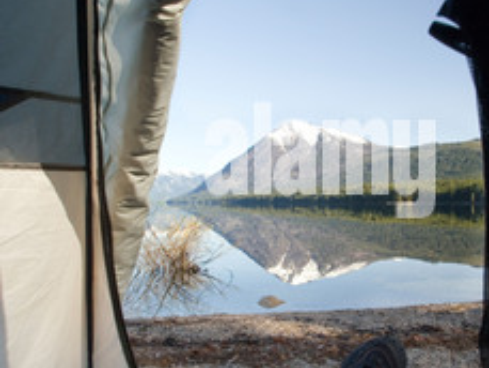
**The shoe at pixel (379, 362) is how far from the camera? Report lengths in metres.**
1.21 m

